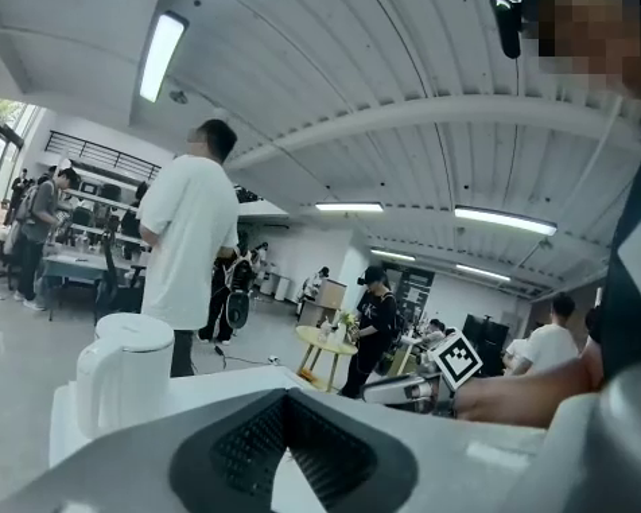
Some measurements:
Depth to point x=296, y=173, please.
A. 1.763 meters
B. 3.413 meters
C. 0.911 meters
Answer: B
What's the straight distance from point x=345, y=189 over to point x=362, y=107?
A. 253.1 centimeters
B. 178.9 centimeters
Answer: B
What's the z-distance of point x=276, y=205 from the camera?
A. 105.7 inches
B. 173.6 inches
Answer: B
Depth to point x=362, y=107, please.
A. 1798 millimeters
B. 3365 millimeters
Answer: A
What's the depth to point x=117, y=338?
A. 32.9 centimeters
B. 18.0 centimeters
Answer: B
